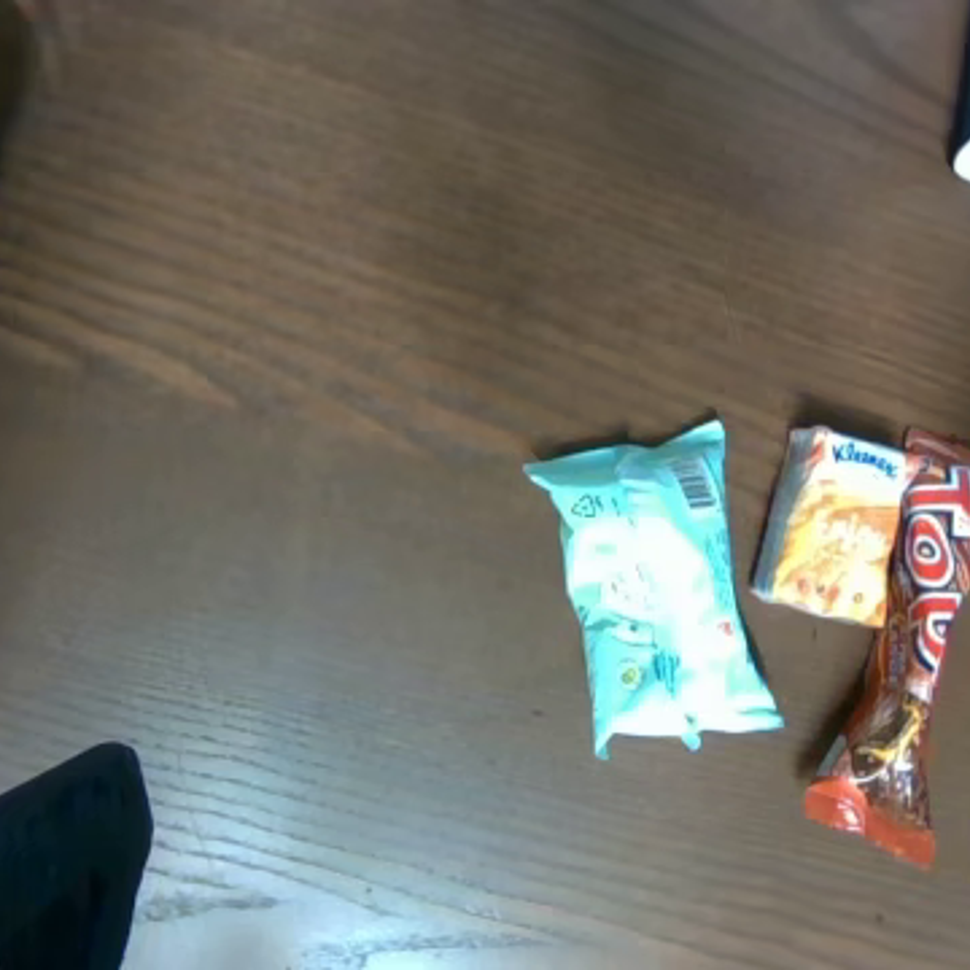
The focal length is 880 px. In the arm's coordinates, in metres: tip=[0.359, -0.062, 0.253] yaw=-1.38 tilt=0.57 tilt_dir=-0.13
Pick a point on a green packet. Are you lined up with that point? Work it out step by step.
Green packet: pixel (639, 497)
Spot straight below the gripper: (425, 624)
Gap right in the picture: about 0.078 m
Gap up in the picture: about 0.050 m
Picture right, in the arm's axes = (cos(yaw), sin(yaw)) = (cos(-1.38), sin(-1.38)) = (0.190, -0.982)
Picture up, in the arm's axes = (-sin(yaw), cos(yaw)) = (0.982, 0.190)
Move = gap right * picture right + gap up * picture up = 0.078 * (0.190, -0.982) + 0.050 * (0.982, 0.190) = (0.064, -0.067) m
Goal = tip + move = (0.359, -0.062) + (0.064, -0.067) = (0.423, -0.129) m
Length of the move = sqrt(0.064^2 + (-0.067)^2) = 0.093 m
Lined up (within 0.02 m)? 0.093 >= 0.02, so no
